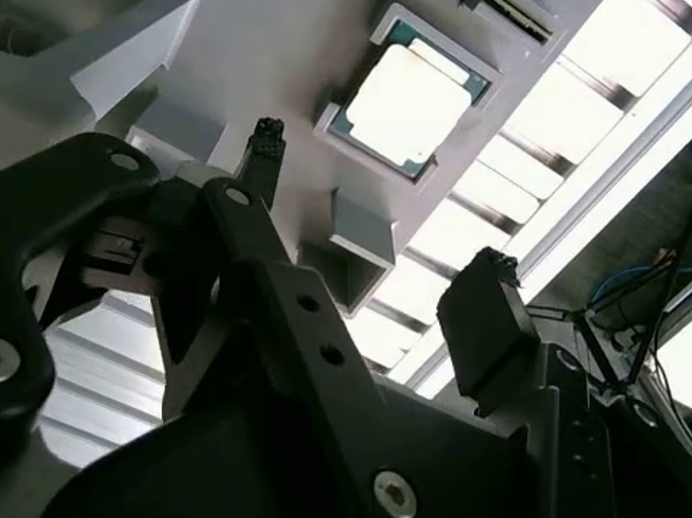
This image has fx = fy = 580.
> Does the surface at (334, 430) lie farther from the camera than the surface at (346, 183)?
nope
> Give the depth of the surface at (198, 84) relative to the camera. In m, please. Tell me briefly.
Close to 0.253 m.
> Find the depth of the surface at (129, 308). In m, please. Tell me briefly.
0.331 m, roughly.
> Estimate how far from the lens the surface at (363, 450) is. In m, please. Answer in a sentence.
It's roughly 0.067 m from the lens.
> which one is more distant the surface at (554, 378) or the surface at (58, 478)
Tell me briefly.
the surface at (554, 378)
